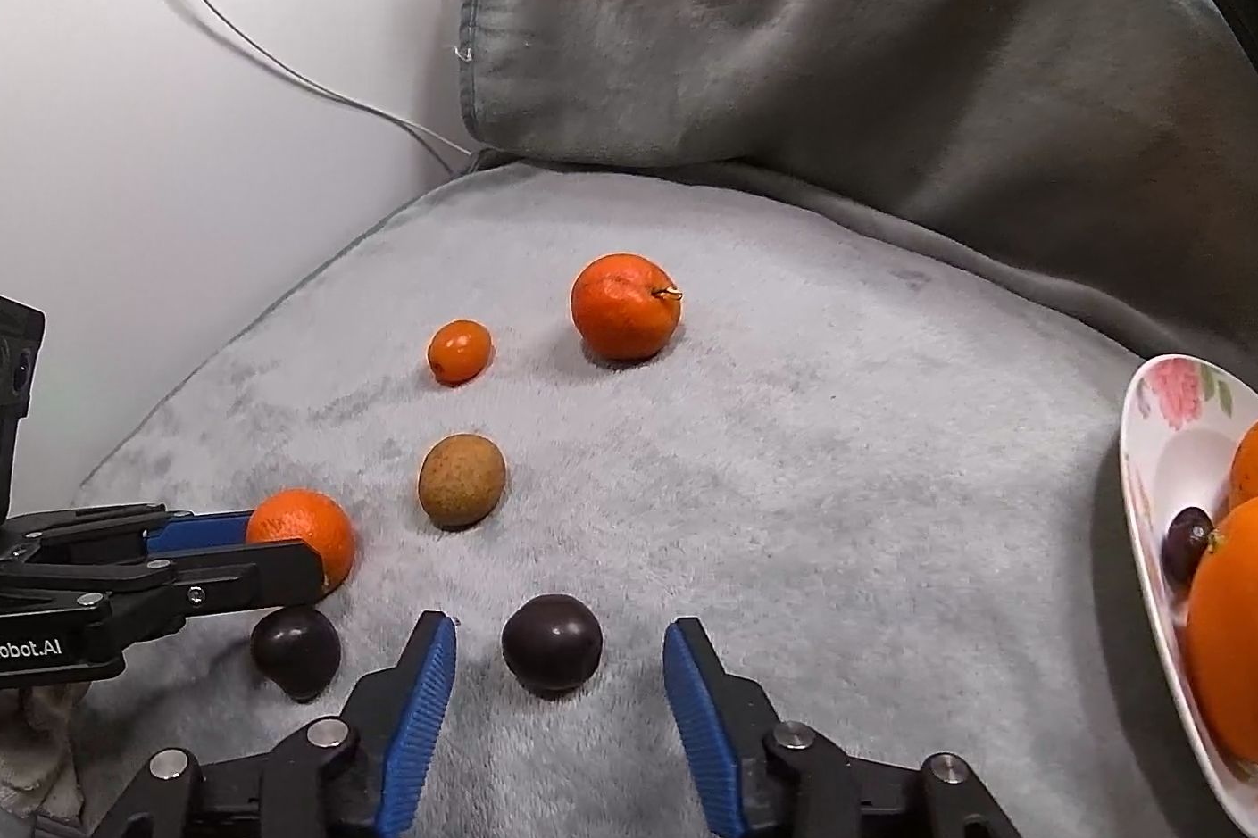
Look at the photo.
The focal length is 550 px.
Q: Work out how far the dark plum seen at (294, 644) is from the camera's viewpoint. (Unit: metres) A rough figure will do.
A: Looks like 0.14 metres.
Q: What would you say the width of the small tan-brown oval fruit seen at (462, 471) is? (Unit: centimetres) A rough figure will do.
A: It measures about 3 centimetres.
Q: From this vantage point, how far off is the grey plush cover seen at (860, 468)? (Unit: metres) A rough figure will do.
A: The grey plush cover seen at (860, 468) sits about 0.15 metres away.
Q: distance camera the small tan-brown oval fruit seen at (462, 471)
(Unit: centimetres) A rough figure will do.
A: Around 17 centimetres.
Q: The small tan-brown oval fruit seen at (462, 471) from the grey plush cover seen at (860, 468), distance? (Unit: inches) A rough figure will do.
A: Best guess: 5 inches.
